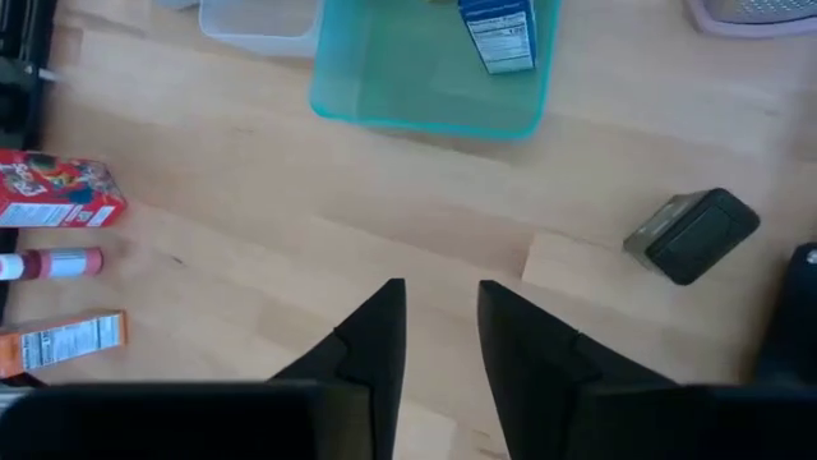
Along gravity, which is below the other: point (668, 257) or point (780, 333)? It's point (780, 333).
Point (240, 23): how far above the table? It's 2.9 centimetres up.
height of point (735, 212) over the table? Its height is 8.0 centimetres.
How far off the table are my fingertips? I'd estimate 25.7 centimetres.
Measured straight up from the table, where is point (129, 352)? Its height is 0.0 centimetres.
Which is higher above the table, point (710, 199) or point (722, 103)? Point (710, 199) is higher.
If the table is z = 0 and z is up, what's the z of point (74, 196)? Its height is 5.7 centimetres.
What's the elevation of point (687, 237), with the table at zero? Its height is 8.1 centimetres.
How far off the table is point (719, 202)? Its height is 8.0 centimetres.
